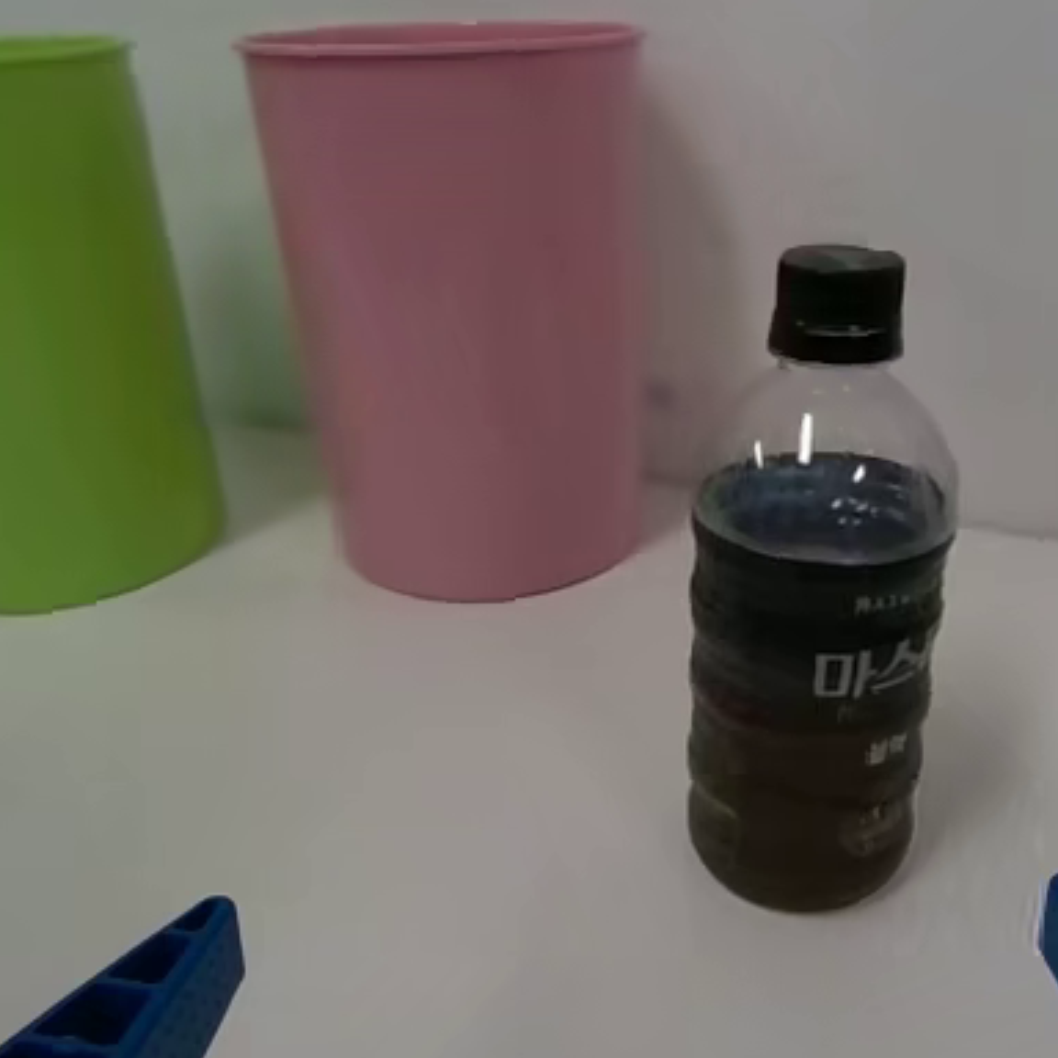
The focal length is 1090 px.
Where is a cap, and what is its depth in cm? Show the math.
Pixel: (825, 301)
Opposite edges: (779, 302), (900, 306)
Apparent size = √((900 - 779)² + (306 - 302)²) = 121 px
Physical size ≈ 2.7 cm
Depth = focal length × physical size / apparent size = 1090 × 2.7 / 121 = 24.3 cm
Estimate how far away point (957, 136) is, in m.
0.45
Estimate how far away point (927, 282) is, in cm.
48.2
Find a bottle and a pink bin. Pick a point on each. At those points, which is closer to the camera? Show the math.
Bottle: at (825, 533), depth ≈ 25.3 cm
Pink bin: at (461, 252), depth ≈ 40.5 cm
Depths: 25.3 < 40.5
Closer to the camera: bottle
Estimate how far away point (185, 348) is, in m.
0.51
